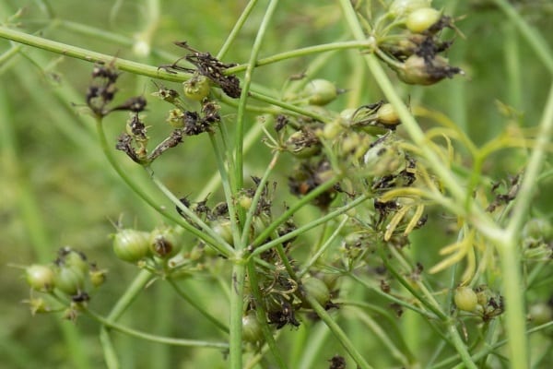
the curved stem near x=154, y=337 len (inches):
0.7
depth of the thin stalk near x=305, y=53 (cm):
14.0
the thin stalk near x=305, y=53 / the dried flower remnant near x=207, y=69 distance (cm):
1.2
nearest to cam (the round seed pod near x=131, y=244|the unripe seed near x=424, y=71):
unripe seed
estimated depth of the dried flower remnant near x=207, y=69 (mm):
145
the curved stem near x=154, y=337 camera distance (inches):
6.5
